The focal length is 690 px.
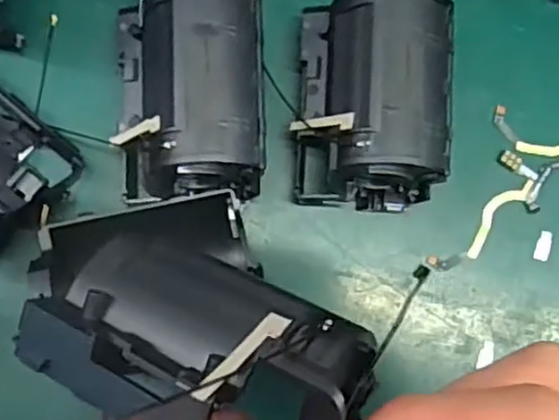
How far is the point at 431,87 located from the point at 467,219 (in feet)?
0.198

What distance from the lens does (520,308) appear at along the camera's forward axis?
26.0 centimetres

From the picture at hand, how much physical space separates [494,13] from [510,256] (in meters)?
0.094

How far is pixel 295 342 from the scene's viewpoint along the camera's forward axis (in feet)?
0.459

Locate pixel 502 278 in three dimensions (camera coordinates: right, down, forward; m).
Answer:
(0.085, 0.026, 0.262)

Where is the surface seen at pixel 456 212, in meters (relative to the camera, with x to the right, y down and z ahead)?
(0.067, 0.001, 0.262)

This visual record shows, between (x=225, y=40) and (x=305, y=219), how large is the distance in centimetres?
7.2

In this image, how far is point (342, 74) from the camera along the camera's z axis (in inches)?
9.29

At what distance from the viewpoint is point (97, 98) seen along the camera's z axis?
263 millimetres

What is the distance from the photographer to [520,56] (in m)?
0.272

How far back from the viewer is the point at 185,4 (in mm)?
225

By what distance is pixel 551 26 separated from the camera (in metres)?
0.274

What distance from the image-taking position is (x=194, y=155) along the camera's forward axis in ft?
0.713

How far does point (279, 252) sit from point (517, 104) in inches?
4.31

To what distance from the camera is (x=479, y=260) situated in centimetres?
26.1

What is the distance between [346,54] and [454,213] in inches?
2.91

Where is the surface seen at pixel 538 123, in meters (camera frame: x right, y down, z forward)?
(0.101, -0.033, 0.270)
